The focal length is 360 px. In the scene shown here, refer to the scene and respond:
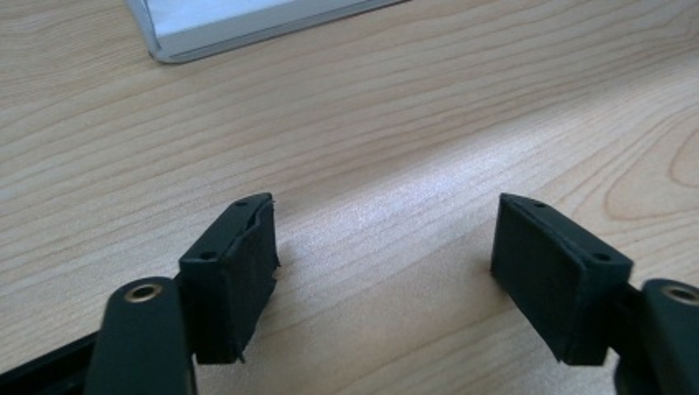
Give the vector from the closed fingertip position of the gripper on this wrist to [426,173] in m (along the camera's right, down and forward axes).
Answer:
(0.017, -0.016, 0.010)

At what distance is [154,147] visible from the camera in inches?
5.08

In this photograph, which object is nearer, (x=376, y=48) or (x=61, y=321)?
(x=61, y=321)

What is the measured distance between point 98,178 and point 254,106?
0.060 meters

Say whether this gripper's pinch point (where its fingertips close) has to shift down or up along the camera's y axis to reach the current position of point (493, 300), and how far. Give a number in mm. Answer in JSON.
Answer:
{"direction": "down", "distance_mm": 22}

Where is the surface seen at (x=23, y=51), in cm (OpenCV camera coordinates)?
(-14.2, -6.4, 15.5)

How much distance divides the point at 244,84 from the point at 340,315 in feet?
0.325

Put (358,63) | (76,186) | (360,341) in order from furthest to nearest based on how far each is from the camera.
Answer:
1. (358,63)
2. (76,186)
3. (360,341)

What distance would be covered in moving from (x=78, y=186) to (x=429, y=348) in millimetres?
124

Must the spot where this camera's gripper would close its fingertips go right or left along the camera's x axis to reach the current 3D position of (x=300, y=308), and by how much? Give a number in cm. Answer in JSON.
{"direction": "left", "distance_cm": 2.3}

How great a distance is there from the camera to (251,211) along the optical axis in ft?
0.271

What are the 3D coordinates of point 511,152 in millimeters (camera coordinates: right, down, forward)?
(58, -16, 128)

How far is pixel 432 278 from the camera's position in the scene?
105mm

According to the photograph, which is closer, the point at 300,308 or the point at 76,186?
the point at 300,308

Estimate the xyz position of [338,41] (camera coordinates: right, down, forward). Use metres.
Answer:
(-0.005, -0.069, 0.158)

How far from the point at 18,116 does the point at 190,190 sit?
0.081 meters

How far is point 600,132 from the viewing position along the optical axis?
5.20 inches

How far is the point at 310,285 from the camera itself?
10.4 cm

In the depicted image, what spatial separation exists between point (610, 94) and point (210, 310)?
0.535 ft

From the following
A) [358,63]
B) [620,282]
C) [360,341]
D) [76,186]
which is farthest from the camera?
[358,63]

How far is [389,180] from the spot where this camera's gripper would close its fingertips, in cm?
1.6

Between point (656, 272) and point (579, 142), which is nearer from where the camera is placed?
point (656, 272)

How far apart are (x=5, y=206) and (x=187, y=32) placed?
87 mm

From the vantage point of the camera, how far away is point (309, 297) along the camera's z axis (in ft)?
0.335

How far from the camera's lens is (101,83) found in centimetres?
14.6

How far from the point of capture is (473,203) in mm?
117

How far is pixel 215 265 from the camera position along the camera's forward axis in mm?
64
